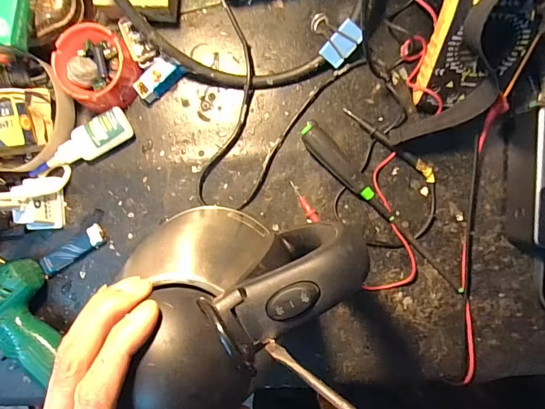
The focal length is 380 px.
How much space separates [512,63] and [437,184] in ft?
0.42

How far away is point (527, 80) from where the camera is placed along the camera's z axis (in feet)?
1.39

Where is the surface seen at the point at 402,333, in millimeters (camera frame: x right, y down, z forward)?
(136, 137, 430)

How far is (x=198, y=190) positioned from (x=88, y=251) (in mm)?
145

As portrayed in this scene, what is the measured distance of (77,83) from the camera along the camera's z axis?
384mm

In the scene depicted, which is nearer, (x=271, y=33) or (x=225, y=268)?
(x=225, y=268)

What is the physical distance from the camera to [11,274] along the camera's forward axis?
378 millimetres

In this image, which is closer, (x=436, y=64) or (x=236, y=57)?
(x=436, y=64)

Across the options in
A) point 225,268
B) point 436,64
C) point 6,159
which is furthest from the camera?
point 6,159

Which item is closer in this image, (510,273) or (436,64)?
(436,64)

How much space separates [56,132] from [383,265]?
38.6 centimetres

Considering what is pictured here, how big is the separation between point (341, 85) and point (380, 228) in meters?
0.16

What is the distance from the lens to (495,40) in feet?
1.18

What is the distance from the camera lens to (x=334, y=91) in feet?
1.40

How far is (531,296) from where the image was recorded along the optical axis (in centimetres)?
42.7

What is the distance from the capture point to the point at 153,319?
19.3 cm

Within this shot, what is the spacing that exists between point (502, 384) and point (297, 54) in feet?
2.96

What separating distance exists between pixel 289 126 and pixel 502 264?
0.865 ft

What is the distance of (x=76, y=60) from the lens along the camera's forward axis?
0.38m

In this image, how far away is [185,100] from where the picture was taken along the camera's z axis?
423 mm

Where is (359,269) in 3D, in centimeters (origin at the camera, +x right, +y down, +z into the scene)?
(4.9, 3.8, 23.0)

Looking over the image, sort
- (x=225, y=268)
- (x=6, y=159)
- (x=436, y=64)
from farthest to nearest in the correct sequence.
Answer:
(x=6, y=159)
(x=436, y=64)
(x=225, y=268)

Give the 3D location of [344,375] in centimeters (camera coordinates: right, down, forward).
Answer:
(7.6, 18.7, 43.3)
